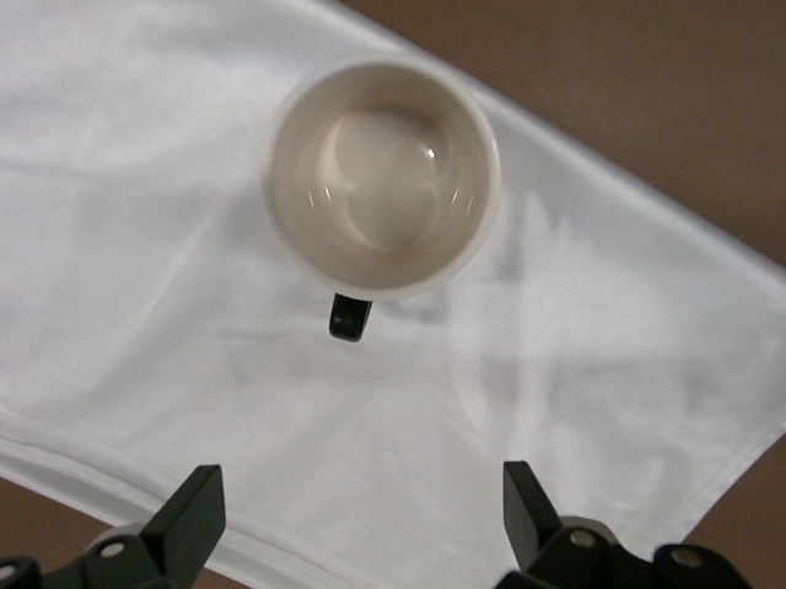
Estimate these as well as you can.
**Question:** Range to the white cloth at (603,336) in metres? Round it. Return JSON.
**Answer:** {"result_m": 0.29}

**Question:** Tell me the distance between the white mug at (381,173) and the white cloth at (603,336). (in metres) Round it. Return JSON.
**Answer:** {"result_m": 0.17}

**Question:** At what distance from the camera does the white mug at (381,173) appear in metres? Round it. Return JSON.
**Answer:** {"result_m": 0.27}

